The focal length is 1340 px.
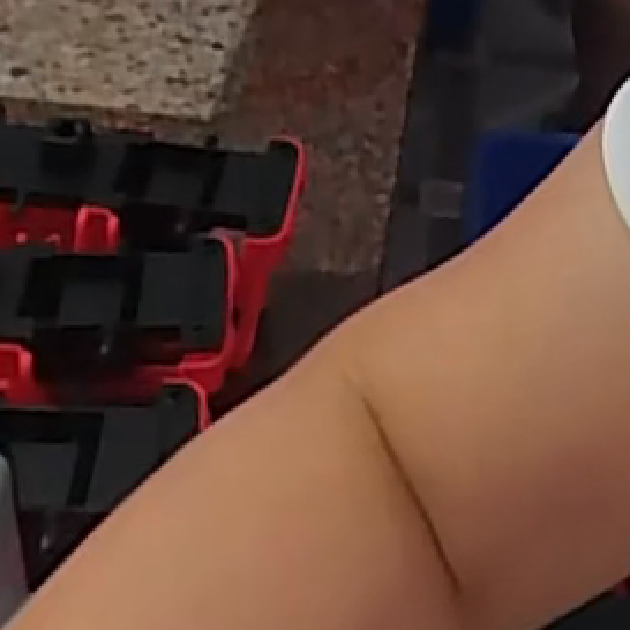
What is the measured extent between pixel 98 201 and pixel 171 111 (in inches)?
9.24

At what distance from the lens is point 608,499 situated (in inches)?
11.64

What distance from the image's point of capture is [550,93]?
2083mm

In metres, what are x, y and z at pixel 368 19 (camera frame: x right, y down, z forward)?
(0.036, -0.205, 0.922)

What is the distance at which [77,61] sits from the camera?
2.757ft

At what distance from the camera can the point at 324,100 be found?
823mm

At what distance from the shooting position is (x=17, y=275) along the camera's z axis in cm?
52.9

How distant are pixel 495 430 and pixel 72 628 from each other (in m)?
0.094

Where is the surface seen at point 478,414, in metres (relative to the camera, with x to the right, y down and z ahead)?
(0.036, 0.022, 0.294)

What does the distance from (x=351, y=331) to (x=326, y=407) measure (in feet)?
0.085

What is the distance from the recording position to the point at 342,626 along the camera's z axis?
0.296m

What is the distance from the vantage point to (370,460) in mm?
315

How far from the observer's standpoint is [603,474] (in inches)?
11.38

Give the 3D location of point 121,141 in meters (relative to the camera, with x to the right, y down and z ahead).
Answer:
(-0.085, -0.077, 0.600)

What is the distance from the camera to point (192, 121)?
0.796 m
